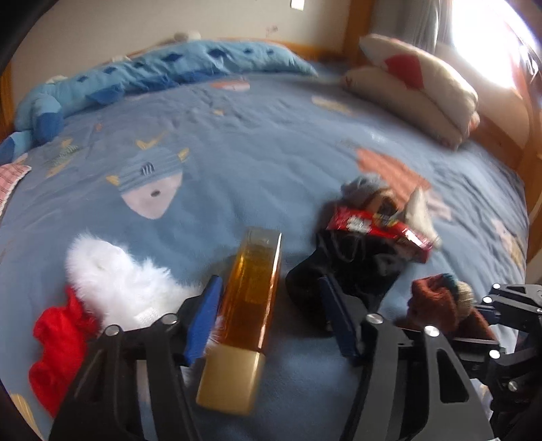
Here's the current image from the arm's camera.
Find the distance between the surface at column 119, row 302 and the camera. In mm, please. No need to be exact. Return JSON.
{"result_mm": 83}
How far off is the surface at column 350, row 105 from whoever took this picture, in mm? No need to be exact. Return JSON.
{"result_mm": 555}
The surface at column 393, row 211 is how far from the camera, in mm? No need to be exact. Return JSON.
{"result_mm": 182}
